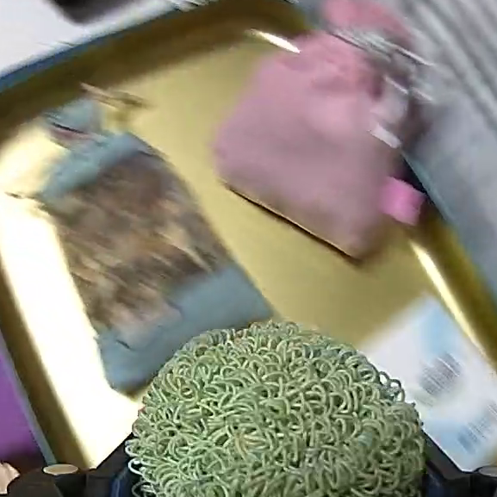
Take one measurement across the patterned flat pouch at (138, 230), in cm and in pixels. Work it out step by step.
Real size ≈ 6.2 cm
Edge pixels: (68, 270), (194, 199)
Apparent size = √((194 - 68)² + (270 - 199)²) = 145 px
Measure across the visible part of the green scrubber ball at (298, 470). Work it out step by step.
Real size ≈ 5.4 cm
Edge pixels: (129, 462), (423, 476)
Apparent size = √((423 - 129)² + (476 - 462)²) = 294 px
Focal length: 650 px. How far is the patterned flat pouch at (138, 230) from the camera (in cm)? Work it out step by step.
Distance from the camera = focal length · real size / apparent size = 650 · 6.2 / 145 = 27.8 cm
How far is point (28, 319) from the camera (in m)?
0.277
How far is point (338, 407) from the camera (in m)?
0.115
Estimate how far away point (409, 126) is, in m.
0.278
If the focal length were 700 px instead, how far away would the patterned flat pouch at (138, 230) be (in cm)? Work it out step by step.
Distance from the camera = focal length · real size / apparent size = 700 · 6.2 / 145 = 29.9 cm
